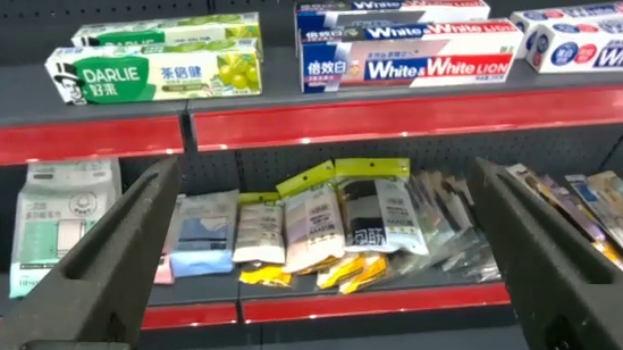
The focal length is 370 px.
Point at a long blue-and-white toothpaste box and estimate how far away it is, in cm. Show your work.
Pixel: (605, 47)
Endpoints: (590, 24), (591, 71)
Apparent span = √((591 − 590)² + (71 − 24)²) = 47 px
Actual span ≈ 5.1 cm
Distance = focal length × actual span ÷ apparent span = 370 × 5.1 ÷ 47 = 40.1 cm
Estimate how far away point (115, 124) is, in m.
0.387
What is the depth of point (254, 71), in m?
0.383
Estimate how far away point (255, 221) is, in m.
0.759
